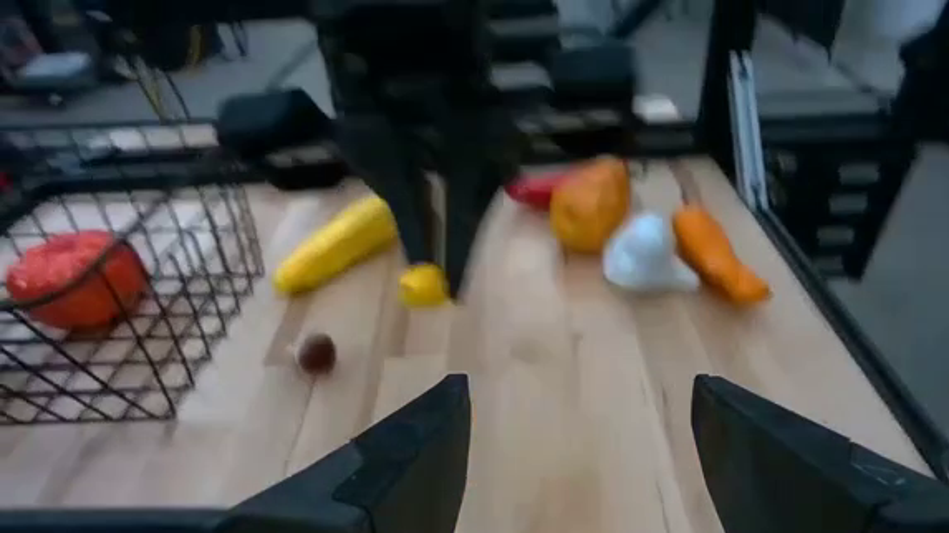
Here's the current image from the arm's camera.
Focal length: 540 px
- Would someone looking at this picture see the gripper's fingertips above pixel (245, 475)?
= yes
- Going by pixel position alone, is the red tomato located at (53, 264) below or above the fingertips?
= above
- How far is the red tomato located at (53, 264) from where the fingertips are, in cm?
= 44.1
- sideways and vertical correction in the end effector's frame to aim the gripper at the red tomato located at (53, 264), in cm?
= left: 35.1 and down: 4.7
